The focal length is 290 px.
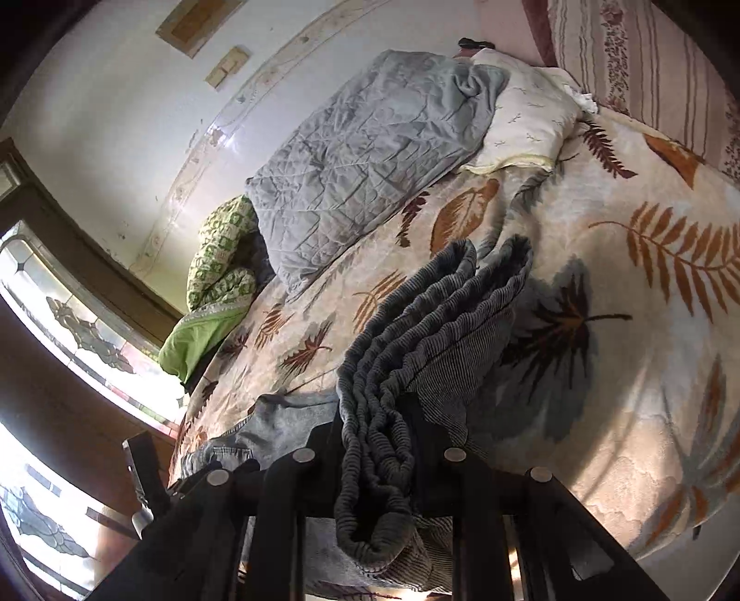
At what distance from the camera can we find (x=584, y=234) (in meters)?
0.211

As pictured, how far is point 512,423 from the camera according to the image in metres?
0.178

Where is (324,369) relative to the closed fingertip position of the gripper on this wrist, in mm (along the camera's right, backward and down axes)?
(-68, -244, 21)

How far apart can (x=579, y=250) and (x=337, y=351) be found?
1.048ft

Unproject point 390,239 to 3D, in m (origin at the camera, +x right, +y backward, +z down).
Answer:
(0.028, -0.490, -0.155)

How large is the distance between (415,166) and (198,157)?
2.964 feet

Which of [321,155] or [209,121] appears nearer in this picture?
[321,155]

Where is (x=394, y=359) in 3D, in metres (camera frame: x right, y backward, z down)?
(0.009, -0.127, 0.015)

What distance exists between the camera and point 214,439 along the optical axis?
15.97 inches

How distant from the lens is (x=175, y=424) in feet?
3.212

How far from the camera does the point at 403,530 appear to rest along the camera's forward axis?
0.212ft

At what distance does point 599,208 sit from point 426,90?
1.170ft

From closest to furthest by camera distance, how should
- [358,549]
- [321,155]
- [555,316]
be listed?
[358,549] → [555,316] → [321,155]

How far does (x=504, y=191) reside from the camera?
0.343m

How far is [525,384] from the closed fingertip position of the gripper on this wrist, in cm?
12.7

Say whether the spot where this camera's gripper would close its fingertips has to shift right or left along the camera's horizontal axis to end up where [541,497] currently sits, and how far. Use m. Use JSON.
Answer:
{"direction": "right", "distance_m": 0.042}

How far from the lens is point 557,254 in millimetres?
232

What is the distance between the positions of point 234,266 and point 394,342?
82.5 cm

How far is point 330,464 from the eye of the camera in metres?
0.078

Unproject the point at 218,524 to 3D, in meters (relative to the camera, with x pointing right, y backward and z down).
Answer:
(-0.037, -0.048, 0.048)

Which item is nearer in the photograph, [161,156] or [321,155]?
[321,155]

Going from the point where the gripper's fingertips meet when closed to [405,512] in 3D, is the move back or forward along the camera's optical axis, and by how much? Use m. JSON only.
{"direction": "back", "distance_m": 0.059}

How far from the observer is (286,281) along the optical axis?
2.082ft

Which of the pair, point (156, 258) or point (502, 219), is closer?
point (502, 219)

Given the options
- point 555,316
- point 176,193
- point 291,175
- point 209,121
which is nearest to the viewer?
point 555,316

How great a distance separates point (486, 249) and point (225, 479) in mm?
296

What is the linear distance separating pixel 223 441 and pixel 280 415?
13.8 centimetres
